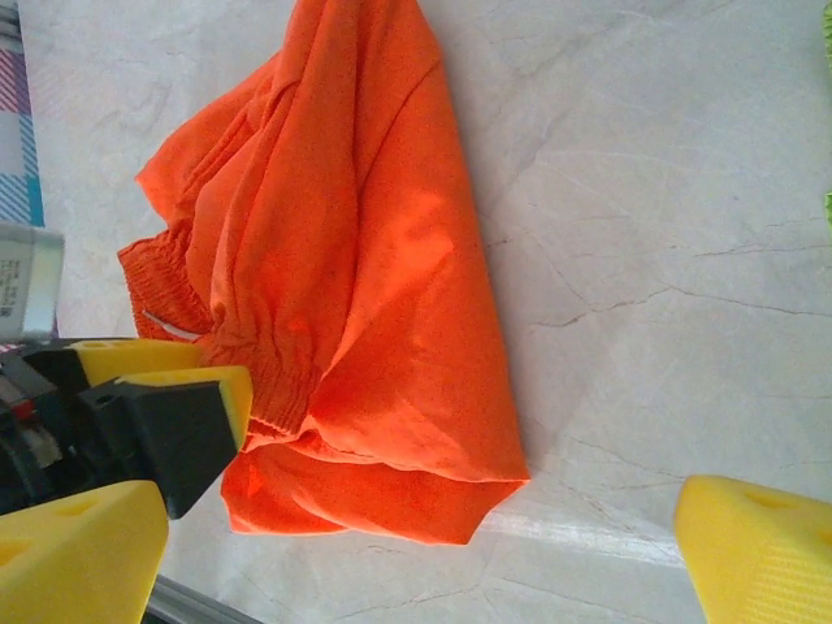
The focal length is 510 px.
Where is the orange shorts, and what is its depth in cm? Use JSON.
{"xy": [377, 260], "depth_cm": 26.9}
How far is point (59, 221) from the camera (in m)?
0.612
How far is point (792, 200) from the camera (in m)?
0.193
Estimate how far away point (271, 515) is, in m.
0.357
